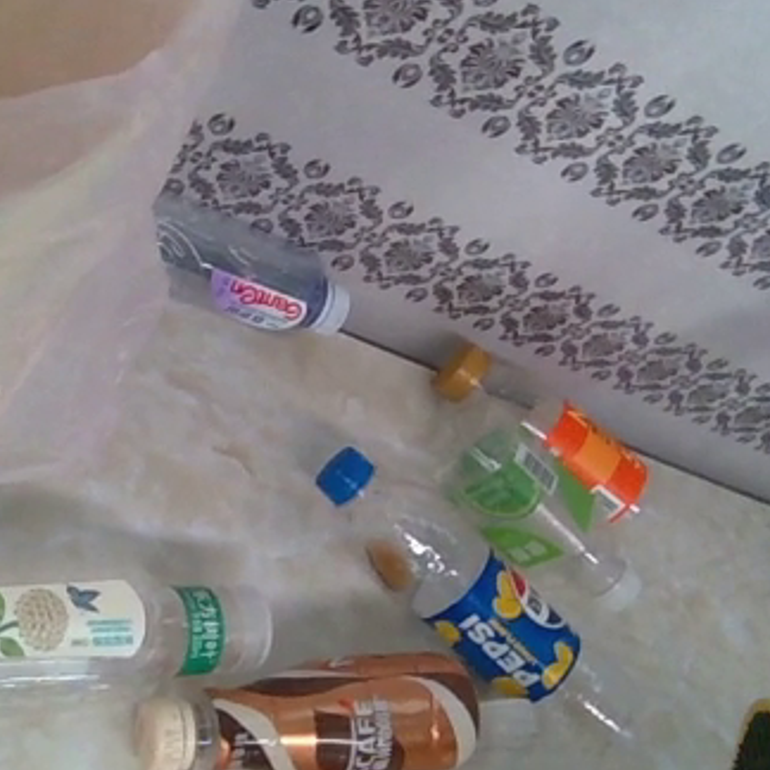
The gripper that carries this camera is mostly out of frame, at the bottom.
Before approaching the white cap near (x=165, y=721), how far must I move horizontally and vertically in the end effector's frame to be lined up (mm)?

Left: 45 mm; down: 232 mm

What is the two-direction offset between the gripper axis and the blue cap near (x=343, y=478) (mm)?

Right: 40 mm; down: 191 mm

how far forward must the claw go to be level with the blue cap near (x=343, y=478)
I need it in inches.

14.5 in

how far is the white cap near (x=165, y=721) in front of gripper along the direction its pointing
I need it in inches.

9.2 in

